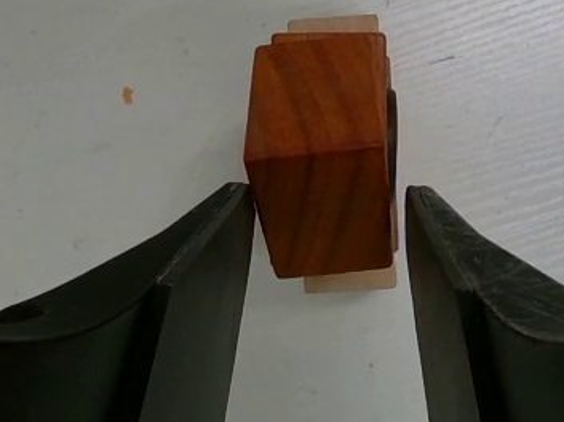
The distance separating the top block seen at (318,144) from the fingertips is 2.2 cm.
